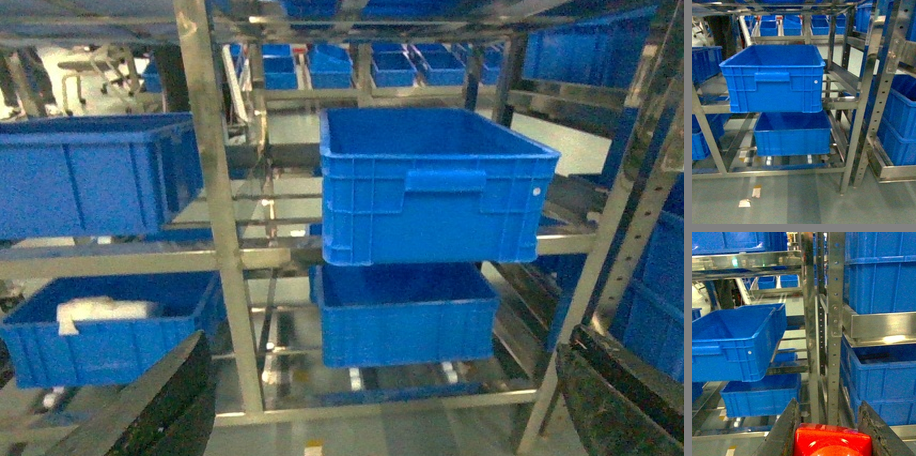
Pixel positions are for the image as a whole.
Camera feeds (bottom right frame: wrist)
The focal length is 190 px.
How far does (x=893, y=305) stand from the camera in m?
0.522

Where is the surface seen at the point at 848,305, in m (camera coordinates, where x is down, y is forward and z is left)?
(-0.131, 0.642, -0.154)

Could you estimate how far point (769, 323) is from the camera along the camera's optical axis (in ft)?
2.618

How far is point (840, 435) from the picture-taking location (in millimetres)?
77

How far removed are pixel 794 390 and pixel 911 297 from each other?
0.709 m

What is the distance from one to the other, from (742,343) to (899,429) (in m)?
0.774

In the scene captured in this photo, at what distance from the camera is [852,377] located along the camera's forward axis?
2.747 ft

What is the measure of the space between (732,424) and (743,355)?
0.918 m

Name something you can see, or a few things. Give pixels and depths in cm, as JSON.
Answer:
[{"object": "steel shelf", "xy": [835, 302], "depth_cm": 64.8}, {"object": "red block", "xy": [832, 441], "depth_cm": 7.4}]

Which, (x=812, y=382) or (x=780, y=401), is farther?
(x=780, y=401)

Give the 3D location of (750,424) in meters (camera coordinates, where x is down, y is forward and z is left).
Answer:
(0.482, 1.123, 0.323)

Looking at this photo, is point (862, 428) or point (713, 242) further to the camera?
point (713, 242)

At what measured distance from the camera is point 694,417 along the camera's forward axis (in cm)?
103.4

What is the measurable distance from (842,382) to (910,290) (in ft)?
2.514

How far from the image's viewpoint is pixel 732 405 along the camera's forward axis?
103.6 cm

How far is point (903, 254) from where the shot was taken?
46.9 centimetres

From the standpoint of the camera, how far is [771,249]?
649 mm

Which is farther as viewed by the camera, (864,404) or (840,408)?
(840,408)
